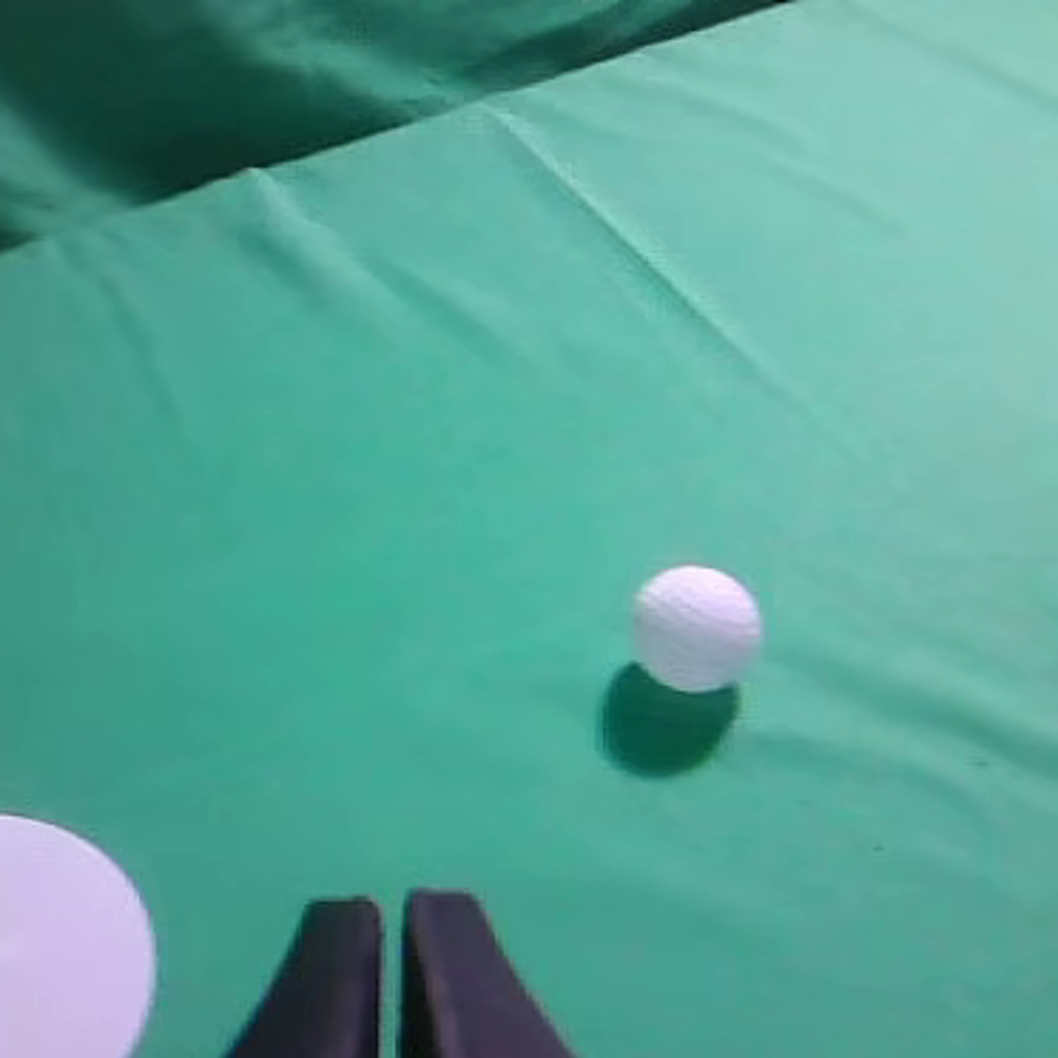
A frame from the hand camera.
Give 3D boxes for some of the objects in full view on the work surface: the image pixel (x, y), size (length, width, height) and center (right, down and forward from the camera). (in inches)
1. white ball: [698, 629], [1.4, 1.1, 1.6], [2.1, 1.5, 17.7] in

